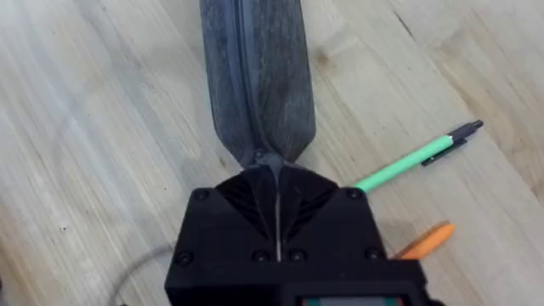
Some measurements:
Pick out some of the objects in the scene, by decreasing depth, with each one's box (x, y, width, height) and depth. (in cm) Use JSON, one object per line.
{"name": "green pen", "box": [354, 120, 130, 72], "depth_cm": 26.5}
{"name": "orange pen", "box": [394, 222, 62, 37], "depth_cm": 25.2}

